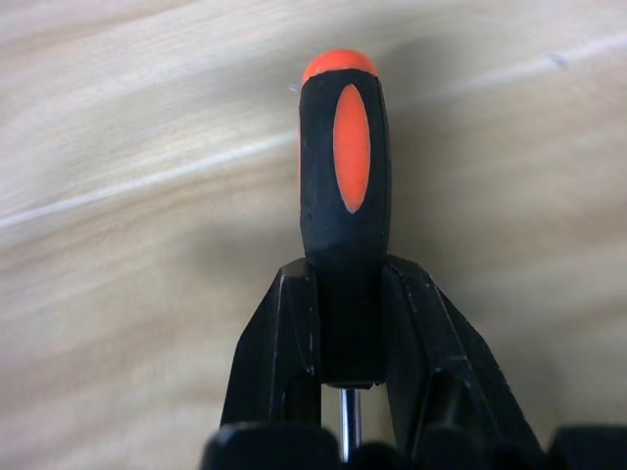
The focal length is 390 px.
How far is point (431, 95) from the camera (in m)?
0.13
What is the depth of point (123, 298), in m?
0.13
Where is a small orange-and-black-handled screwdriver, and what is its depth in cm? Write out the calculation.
Location: (343, 166)
Opposite edges: (306, 255), (385, 253)
Size in the image = sqrt((385 - 306)^2 + (255 - 253)^2) = 79 px
Actual size: about 1.8 cm
Distance from the camera = focal length * actual size / size in the image = 390 * 1.8 / 79 = 8.9 cm
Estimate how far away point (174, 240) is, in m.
0.13
